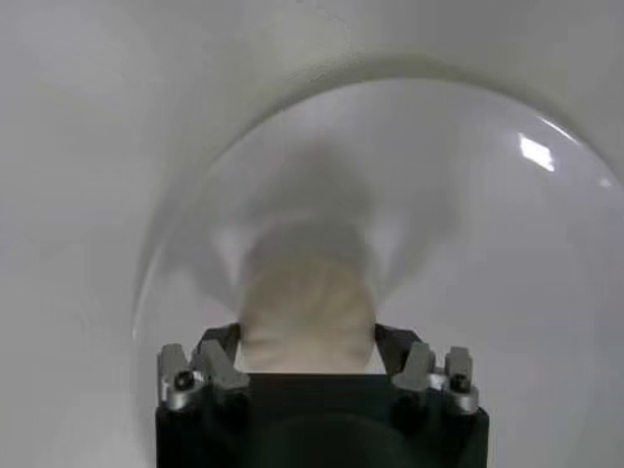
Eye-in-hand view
Input: The plate located at <487, 254> closer than 20 inches to the lens?
Output: yes
Input: How far into the scene is the spot at pixel <600, 338>, counting from the camera? Tell me briefly.
Output: Somewhere near 10.6 inches.
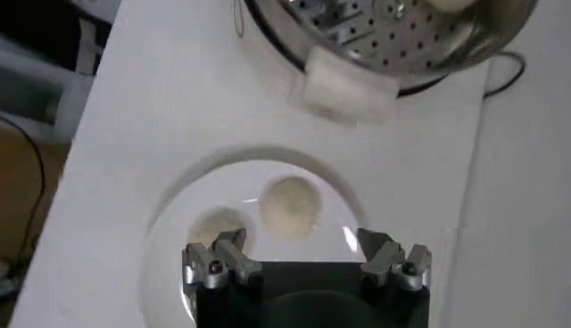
Input: The spot at pixel <279, 229> closer than 38 inches to the lens?
Output: yes
Input: How far into the scene is the spot at pixel <441, 135>, counting from the camera? Tell me briefly.
Output: Somewhere near 19.1 inches.
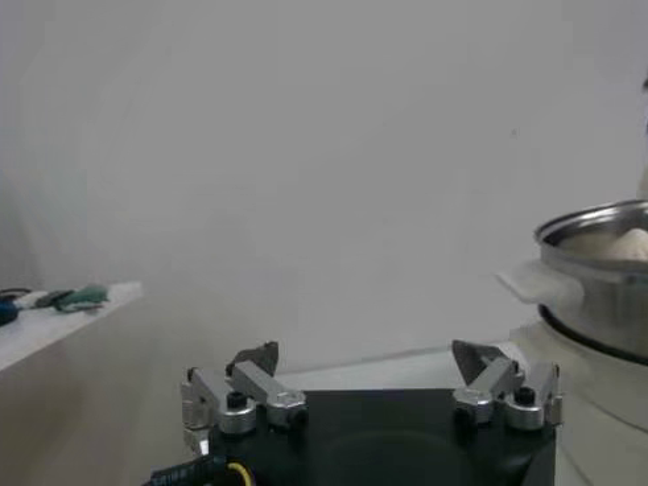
Input: The spot at pixel <450, 83> closer than 50 inches to the lens?
Output: yes
Input: How far into the scene is the spot at pixel <379, 188>, counting from the camera? Tell me briefly.
Output: Somewhere near 25.9 inches.
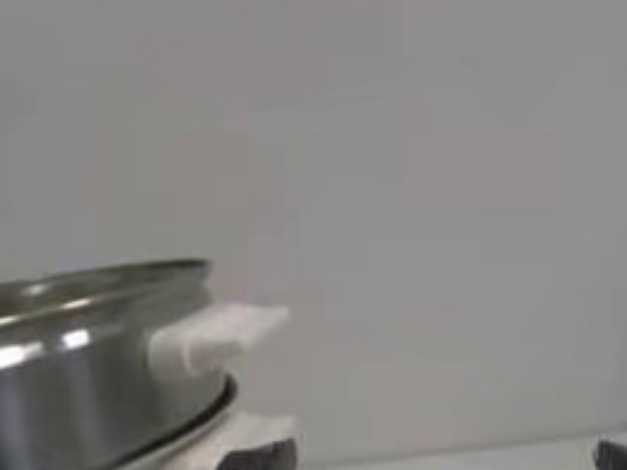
Input: The spot at pixel <126, 372> closer than 7 inches to the lens?
Output: no
Input: How far into the scene is the spot at pixel <184, 338>, counting from the camera? Tell me briefly.
Output: Somewhere near 14.2 inches.
